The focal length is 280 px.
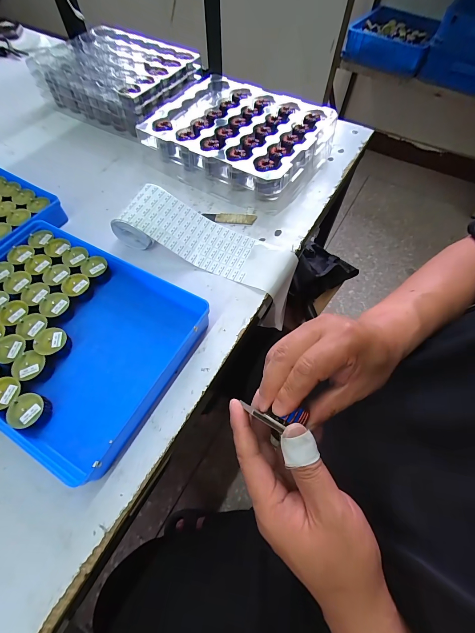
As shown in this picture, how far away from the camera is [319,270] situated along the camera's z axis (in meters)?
0.76

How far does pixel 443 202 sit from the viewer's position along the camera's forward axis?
1.59 metres

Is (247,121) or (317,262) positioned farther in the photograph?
(317,262)

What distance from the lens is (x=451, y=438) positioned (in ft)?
0.67

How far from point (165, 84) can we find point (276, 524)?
76.1 cm

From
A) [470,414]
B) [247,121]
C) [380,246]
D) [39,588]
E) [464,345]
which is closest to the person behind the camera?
[470,414]

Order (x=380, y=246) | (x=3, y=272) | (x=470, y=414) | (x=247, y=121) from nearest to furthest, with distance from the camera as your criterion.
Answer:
(x=470, y=414) → (x=3, y=272) → (x=247, y=121) → (x=380, y=246)

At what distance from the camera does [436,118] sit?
50.06 inches

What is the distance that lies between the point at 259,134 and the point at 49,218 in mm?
387

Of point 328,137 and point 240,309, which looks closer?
point 240,309

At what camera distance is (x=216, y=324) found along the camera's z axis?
1.232 ft

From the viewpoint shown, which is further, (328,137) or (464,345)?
(328,137)

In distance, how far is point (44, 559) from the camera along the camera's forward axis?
258 mm

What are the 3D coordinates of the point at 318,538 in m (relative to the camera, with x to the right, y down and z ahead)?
(0.053, 0.144, 0.179)

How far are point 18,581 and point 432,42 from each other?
1.84 meters

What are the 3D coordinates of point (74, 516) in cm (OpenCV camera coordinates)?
(-16.1, 19.8, 27.3)

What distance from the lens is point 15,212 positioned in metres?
0.44

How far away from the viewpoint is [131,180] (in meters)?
0.53

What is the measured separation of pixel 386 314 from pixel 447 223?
1631mm

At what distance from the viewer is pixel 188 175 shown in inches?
20.40

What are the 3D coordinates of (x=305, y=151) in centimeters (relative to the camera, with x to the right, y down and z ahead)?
(12.2, -29.5, 49.3)

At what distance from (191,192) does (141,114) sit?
0.22 m

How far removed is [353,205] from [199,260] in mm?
1455
